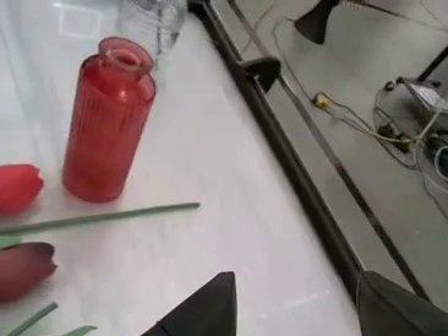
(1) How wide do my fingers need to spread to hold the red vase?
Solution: 2.0 inches
